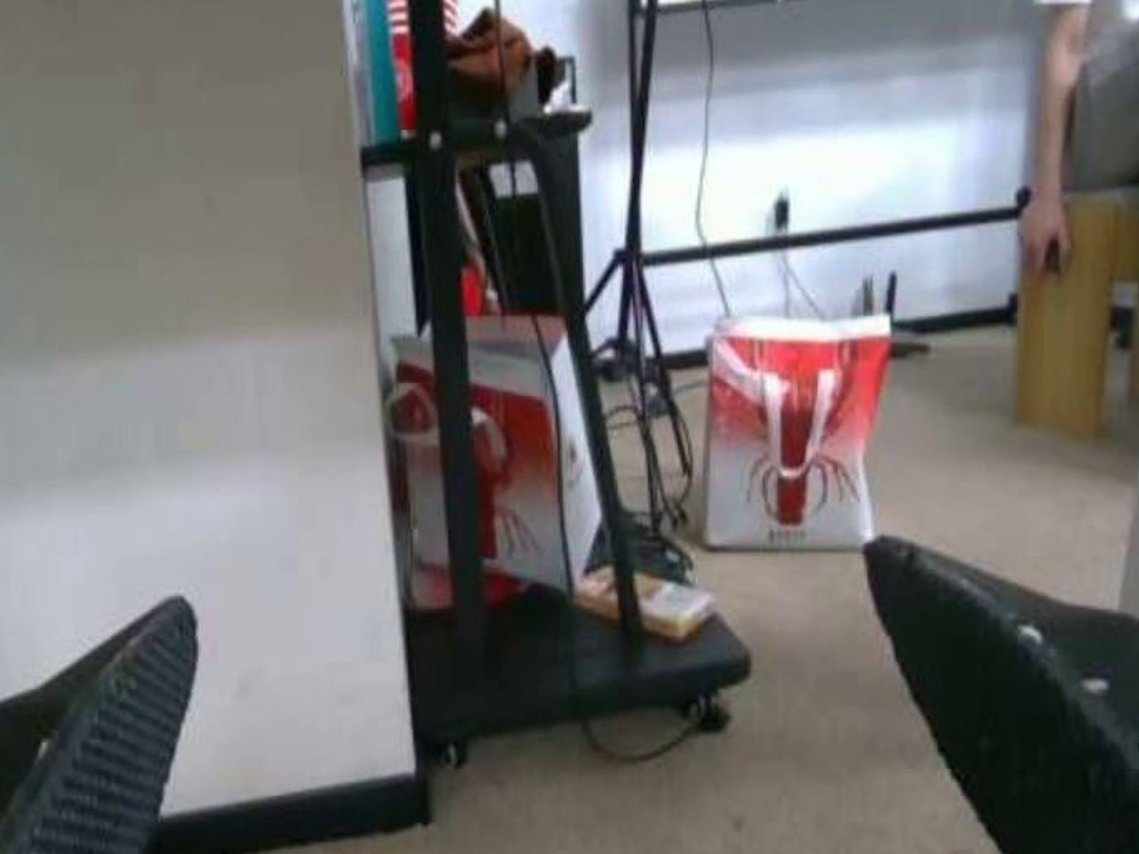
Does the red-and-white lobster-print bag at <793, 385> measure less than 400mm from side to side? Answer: yes
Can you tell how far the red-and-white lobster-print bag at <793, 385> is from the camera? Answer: 1374mm
